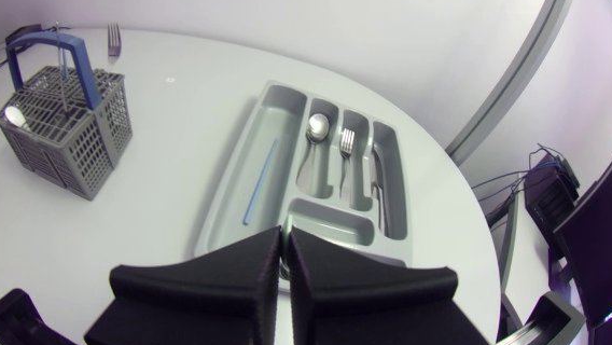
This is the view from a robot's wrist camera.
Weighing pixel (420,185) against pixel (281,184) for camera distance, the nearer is pixel (281,184).
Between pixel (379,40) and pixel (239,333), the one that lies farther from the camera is pixel (379,40).
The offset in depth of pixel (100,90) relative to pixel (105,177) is -1.9 inches.
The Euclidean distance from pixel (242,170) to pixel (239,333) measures 13.5 inches.
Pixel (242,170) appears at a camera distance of 14.4 inches.
